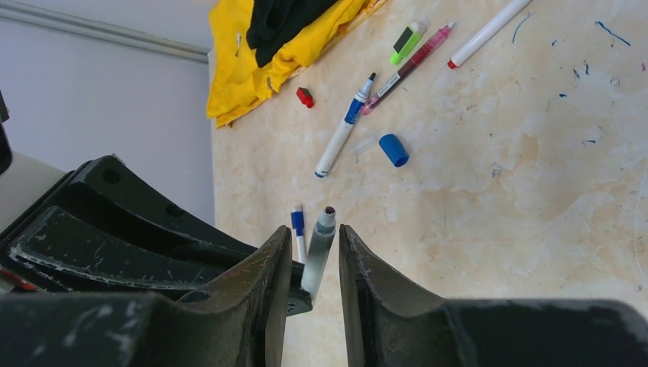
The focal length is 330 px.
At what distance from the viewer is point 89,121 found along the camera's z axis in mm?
695

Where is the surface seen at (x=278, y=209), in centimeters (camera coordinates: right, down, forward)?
(-7.0, 3.7, 51.1)

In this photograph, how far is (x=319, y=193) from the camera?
425 mm

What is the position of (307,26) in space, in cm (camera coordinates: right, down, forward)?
(-2.0, -19.4, 40.0)

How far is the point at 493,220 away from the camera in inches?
9.56

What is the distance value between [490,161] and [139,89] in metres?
0.785

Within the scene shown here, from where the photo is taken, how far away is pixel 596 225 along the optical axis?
0.193 m

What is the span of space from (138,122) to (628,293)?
84.6cm

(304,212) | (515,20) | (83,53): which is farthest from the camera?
(83,53)

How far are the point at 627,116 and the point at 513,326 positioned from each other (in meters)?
0.219

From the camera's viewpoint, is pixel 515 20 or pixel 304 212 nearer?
pixel 515 20

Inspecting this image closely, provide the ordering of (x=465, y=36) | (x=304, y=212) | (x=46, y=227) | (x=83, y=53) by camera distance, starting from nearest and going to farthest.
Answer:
(x=46, y=227) < (x=465, y=36) < (x=304, y=212) < (x=83, y=53)

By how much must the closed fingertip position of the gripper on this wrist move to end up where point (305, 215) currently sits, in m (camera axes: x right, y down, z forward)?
(-0.022, 0.020, 0.303)

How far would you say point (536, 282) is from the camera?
219mm

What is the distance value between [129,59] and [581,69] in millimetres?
858

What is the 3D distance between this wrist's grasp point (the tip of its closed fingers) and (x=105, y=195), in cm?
9.7

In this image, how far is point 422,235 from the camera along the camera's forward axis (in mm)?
294

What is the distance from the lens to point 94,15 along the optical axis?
69.0cm

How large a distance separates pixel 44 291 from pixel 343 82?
13.05 inches

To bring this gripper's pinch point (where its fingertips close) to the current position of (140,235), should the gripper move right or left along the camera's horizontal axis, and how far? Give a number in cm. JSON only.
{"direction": "left", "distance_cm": 8.7}

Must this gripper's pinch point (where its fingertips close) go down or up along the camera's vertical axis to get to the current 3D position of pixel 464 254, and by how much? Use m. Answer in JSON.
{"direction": "down", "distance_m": 0.034}

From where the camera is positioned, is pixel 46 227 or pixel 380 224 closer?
pixel 46 227

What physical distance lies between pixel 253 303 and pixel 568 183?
0.716 ft

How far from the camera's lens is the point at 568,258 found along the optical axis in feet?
0.671

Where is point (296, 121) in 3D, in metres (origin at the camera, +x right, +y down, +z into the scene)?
(-0.040, -0.092, 0.471)

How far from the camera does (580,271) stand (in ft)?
0.654

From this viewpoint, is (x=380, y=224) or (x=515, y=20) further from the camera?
(x=380, y=224)
